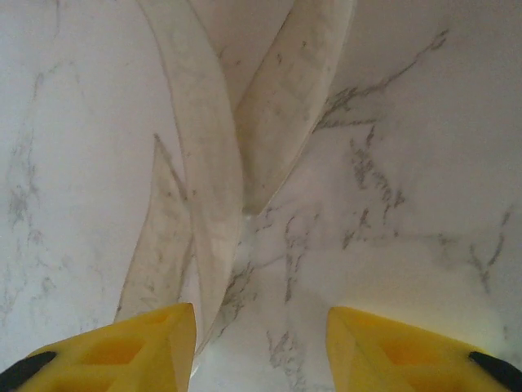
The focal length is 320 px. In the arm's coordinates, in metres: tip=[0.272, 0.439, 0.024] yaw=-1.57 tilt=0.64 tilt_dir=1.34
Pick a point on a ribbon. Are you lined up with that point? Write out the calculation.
Ribbon: at (204, 163)
Going straight down, the gripper lands at: (281, 305)
Gap right in the picture ≈ -0.031 m
Gap up in the picture ≈ 0.042 m
Picture right, in the arm's axes = (cos(yaw), sin(yaw)) = (cos(-1.57), sin(-1.57)) = (0.001, -1.000)
Picture up, in the arm's axes = (-sin(yaw), cos(yaw)) = (1.000, 0.001)
Move = gap right × picture right + gap up × picture up = -0.031 × (0.001, -1.000) + 0.042 × (1.000, 0.001) = (0.042, 0.031) m
Target = tip + move = (0.272, 0.439) + (0.042, 0.031) = (0.314, 0.470) m
Length of the move = √(0.042² + 0.031²) = 0.052 m
Lined up (within 0.02 m)? 0.052 ≥ 0.02, so no
